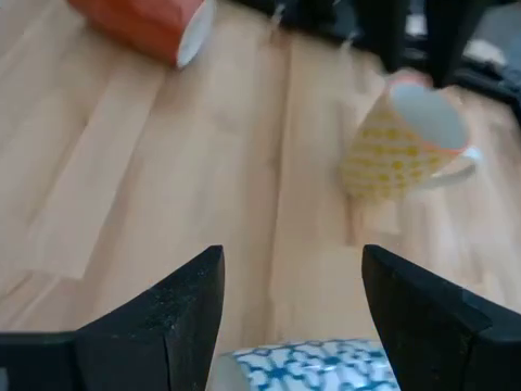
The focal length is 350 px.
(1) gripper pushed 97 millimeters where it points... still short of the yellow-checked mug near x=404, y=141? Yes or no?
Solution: Yes.
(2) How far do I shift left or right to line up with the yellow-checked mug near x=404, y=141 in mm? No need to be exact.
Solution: Right 101 millimeters.
